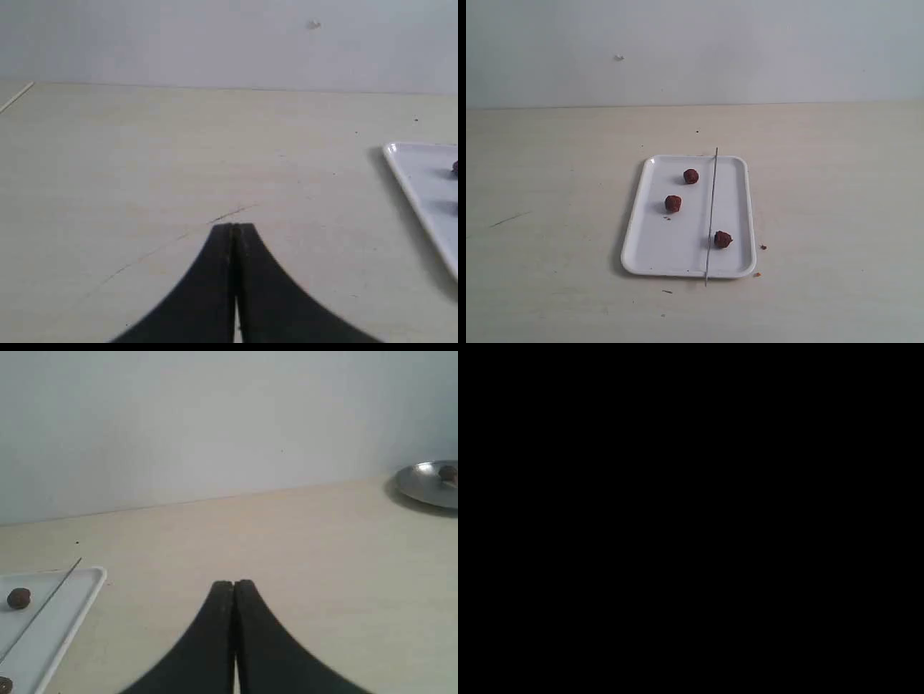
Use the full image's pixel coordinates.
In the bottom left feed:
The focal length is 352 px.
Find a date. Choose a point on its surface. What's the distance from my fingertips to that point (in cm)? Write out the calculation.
Where the fingertips would meet: at (232, 607), depth ≈ 12.0 cm
Date: at (18, 597), depth ≈ 44.9 cm
Ahead = object depth - fingertip depth = 44.9 - 12.0 = 32.9 cm
Right of the fingertips ≈ -26.6 cm
Down from the fingertips ≈ 7.9 cm
Distance = √(ahead² + right² + down²) = √(32.9² + (-26.6)² + 7.9²) = 43.0 cm
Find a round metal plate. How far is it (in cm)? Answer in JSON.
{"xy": [429, 483], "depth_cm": 60.7}
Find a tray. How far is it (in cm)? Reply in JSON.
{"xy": [65, 620], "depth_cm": 42.6}
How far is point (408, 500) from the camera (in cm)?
58.1
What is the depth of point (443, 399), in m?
0.60
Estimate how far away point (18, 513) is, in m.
0.70
